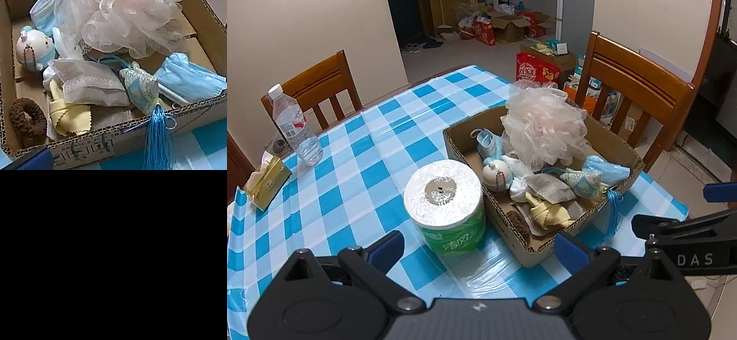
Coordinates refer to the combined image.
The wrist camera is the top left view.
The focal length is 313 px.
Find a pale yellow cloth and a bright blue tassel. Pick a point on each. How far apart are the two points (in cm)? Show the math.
Pale yellow cloth: pixel (70, 119), depth: about 29.7 cm
Bright blue tassel: pixel (159, 144), depth: about 27.9 cm
Offset in the image plane: about 8.8 cm
Depth offset = 29.7 - 27.9 = 1.8 cm
Total distance = sqrt(offset in the image plane^2 + depth offset^2) = sqrt(8.8^2 + 1.8^2) = 9.0 cm
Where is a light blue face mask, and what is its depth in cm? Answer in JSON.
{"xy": [189, 81], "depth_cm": 33.4}
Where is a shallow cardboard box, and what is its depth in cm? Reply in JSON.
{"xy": [122, 149], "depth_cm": 31.1}
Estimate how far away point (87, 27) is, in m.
0.318
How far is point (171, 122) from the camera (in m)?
0.280
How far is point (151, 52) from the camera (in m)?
0.373
